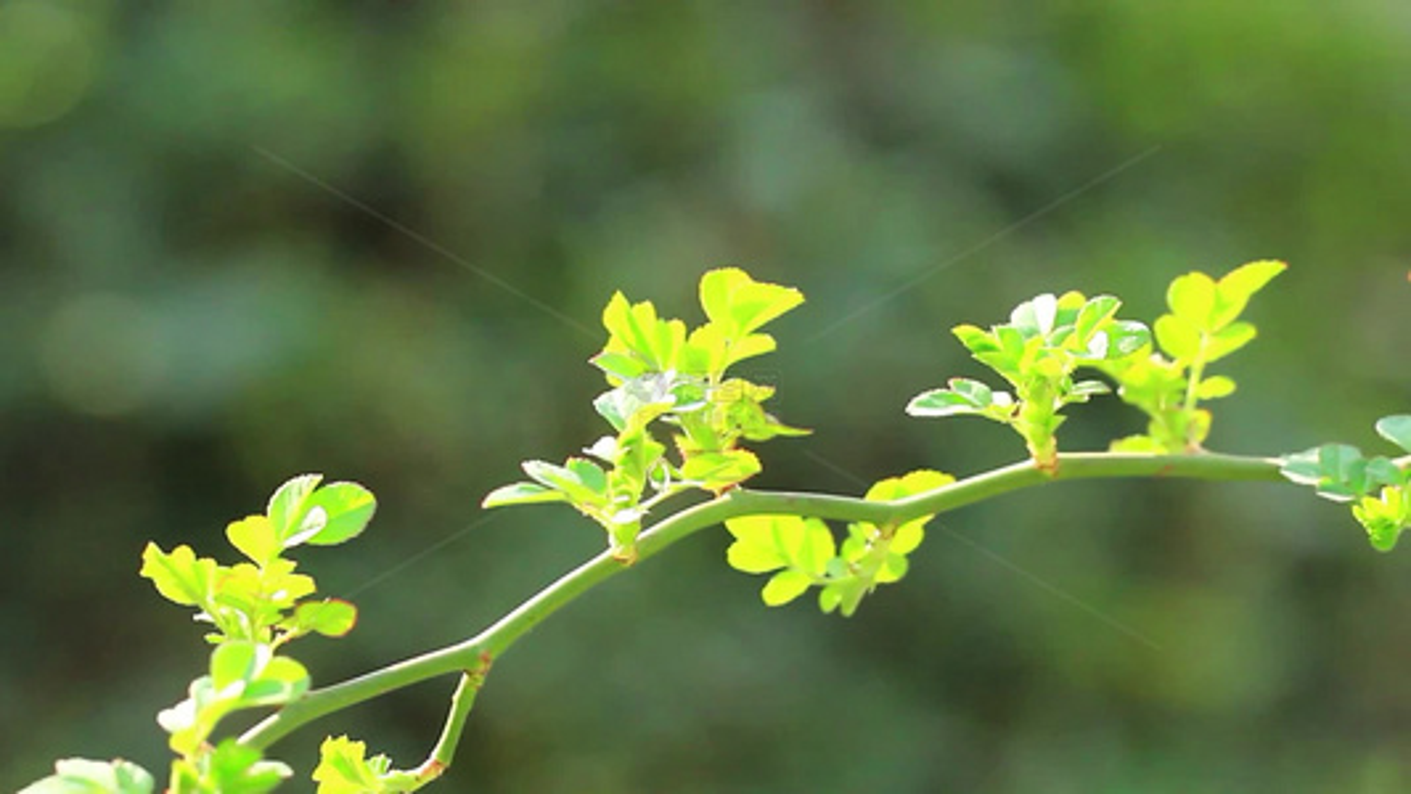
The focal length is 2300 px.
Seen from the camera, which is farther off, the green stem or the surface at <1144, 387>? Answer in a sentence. The surface at <1144, 387> is the farther one.
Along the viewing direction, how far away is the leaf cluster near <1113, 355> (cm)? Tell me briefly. 32.7 centimeters or so.
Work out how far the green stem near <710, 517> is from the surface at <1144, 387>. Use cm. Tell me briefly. Roughly 8.8 centimeters.
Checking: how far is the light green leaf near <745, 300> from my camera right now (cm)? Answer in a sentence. That's 33.8 centimeters.
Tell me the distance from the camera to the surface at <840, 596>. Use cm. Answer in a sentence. The depth is 36.0 centimeters.
